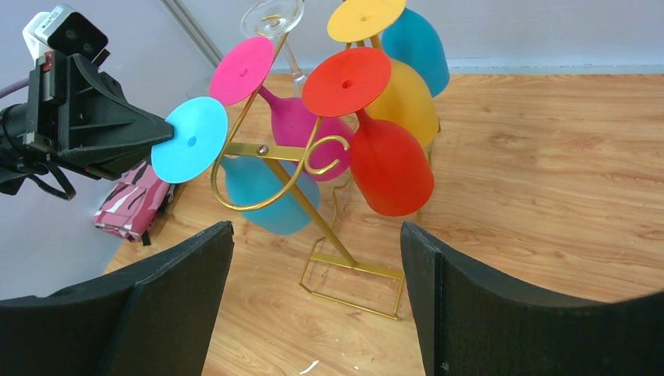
The actual distance between the point at (x=377, y=278) and the point at (x=40, y=274) is close to seven hundred three millimetres.
From where the picture was taken, the point at (x=40, y=274) is about six hundred ninety-eight millimetres away.
By my estimate, the point at (x=613, y=200) is four hundred fifty-four millimetres from the camera.
The camera is separated from the point at (x=589, y=265) by four hundred twenty-seven millimetres.
Between the point at (x=218, y=138) and the point at (x=633, y=288), the greater distance from the camera belongs to the point at (x=633, y=288).
The point at (x=377, y=278) appears at a camera distance of five hundred nineteen millimetres.
The estimated distance from the point at (x=633, y=288) to the point at (x=218, y=138) is four hundred ninety-eight millimetres.
The photo places the point at (x=160, y=56) at a depth of eight hundred thirty-seven millimetres.
